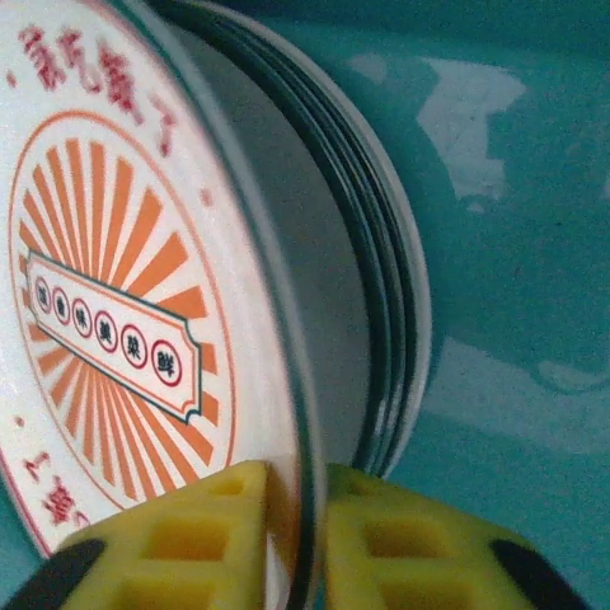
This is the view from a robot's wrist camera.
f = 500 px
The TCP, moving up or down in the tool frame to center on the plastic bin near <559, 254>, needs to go 3 cm up.
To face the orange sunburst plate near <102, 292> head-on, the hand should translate 5 cm to the left and 2 cm up.
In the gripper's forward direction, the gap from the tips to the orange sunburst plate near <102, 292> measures 5 cm.
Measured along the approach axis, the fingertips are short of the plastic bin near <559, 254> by 5 cm.
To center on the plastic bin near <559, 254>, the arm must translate right.
